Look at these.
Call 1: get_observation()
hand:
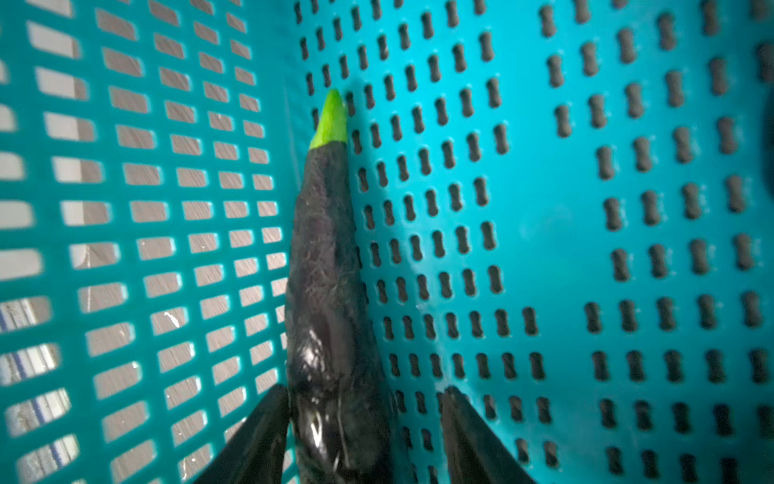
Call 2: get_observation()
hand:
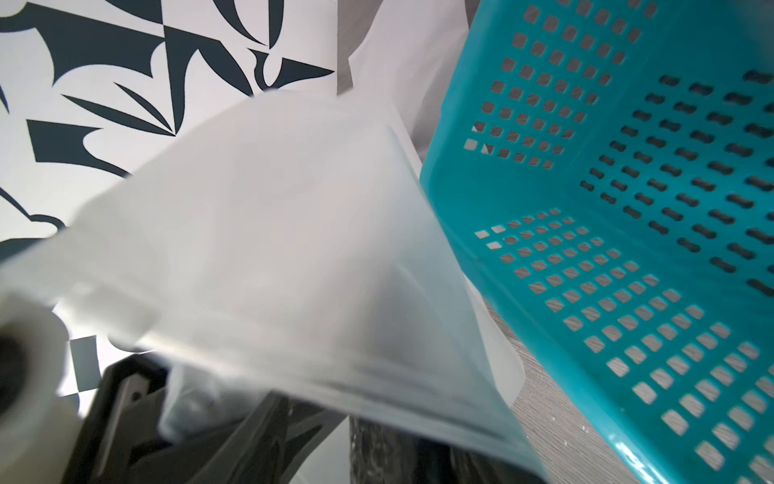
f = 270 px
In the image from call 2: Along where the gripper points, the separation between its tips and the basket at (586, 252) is 8.2 cm.
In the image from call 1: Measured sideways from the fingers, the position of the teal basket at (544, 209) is 5.8 cm right.
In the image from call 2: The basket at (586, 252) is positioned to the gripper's right.
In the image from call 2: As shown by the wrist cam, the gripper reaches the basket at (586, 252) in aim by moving up.
